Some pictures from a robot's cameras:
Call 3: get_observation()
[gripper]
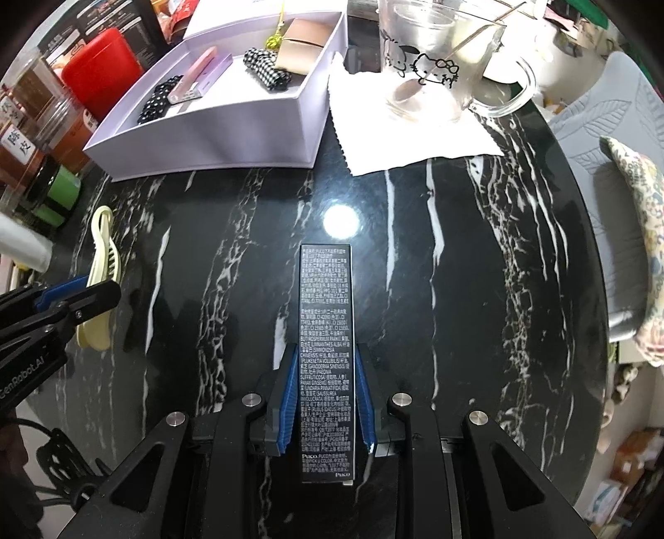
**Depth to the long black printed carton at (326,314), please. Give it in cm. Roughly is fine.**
11 centimetres.

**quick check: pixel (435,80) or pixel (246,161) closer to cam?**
Pixel (435,80).

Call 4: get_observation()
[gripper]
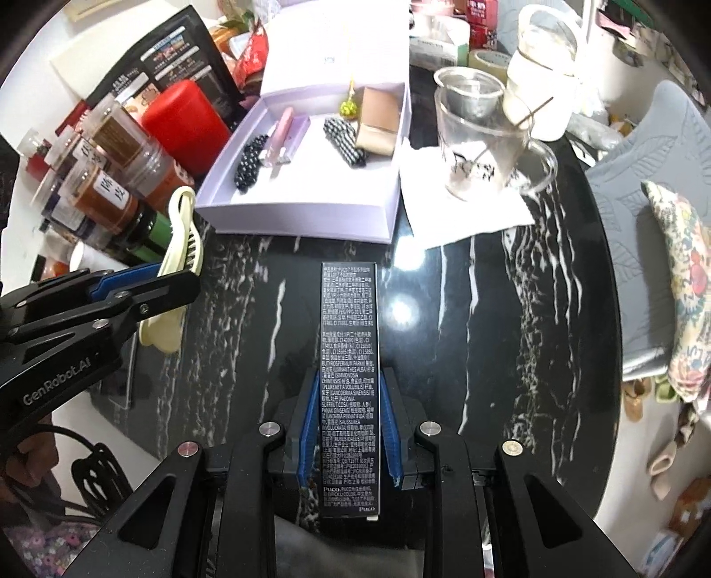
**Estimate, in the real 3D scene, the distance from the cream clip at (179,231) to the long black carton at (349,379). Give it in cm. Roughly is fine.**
12 centimetres.

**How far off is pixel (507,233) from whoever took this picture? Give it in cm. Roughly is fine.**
23 centimetres.

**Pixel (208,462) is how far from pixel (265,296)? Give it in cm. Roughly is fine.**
22 centimetres.

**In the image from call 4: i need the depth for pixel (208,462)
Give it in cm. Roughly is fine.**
6 centimetres.

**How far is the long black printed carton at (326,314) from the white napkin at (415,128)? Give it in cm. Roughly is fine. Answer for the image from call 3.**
16 centimetres.

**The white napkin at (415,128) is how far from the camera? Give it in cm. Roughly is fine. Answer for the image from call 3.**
16 centimetres.

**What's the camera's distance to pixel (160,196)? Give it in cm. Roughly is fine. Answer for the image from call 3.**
17 centimetres.

